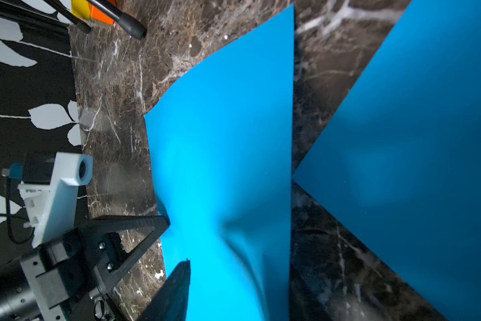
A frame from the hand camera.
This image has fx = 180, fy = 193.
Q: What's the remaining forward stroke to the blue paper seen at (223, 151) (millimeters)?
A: 65 mm.
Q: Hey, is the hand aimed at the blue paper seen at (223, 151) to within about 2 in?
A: Yes.
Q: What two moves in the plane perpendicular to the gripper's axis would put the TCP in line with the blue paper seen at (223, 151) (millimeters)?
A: 8 mm left, 31 mm up.
